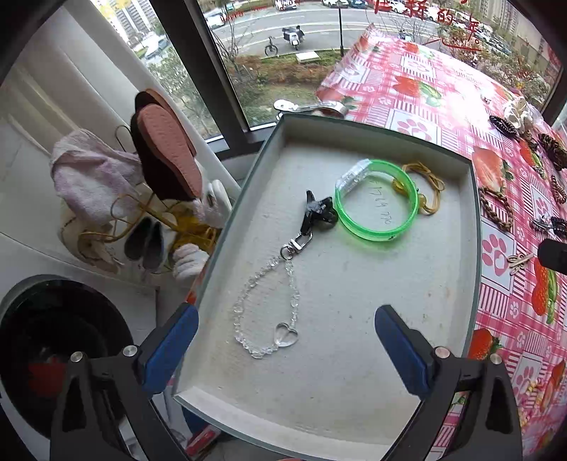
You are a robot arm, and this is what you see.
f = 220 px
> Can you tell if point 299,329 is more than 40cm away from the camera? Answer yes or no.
no
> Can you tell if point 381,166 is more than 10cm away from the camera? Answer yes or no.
yes
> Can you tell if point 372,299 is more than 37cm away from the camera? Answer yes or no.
no
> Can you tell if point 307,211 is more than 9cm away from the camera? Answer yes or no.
yes
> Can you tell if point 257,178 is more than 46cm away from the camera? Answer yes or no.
no
